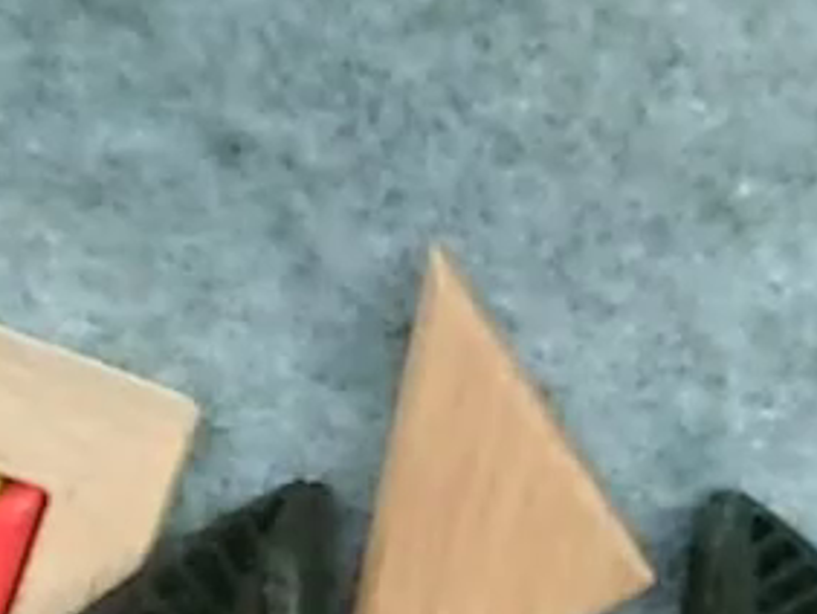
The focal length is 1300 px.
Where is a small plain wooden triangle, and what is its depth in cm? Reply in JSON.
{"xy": [485, 505], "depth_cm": 11.1}
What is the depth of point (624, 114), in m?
0.113
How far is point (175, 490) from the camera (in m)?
0.118
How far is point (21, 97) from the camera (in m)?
0.114
